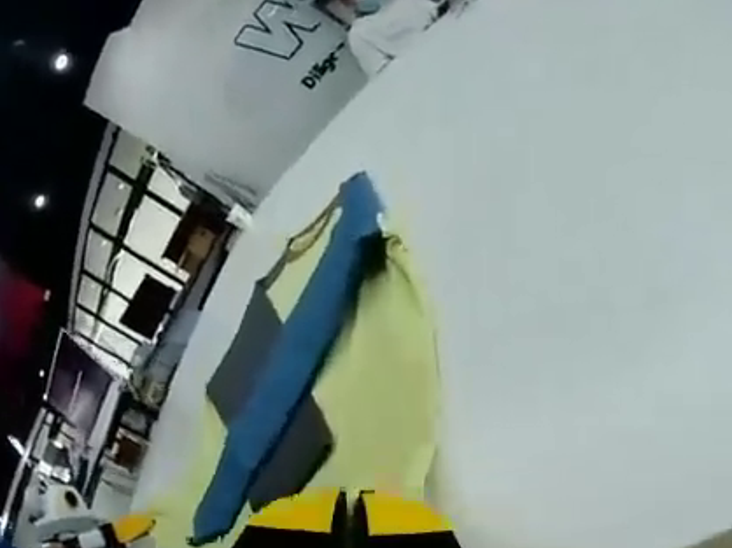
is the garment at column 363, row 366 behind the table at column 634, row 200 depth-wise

yes

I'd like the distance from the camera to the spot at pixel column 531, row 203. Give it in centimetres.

I'd say 19 centimetres.

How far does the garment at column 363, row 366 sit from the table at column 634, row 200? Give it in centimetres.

18 centimetres

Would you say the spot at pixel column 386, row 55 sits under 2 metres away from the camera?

yes

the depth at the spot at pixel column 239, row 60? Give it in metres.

Roughly 2.45 metres.

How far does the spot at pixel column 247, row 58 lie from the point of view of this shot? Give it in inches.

96 inches from the camera.

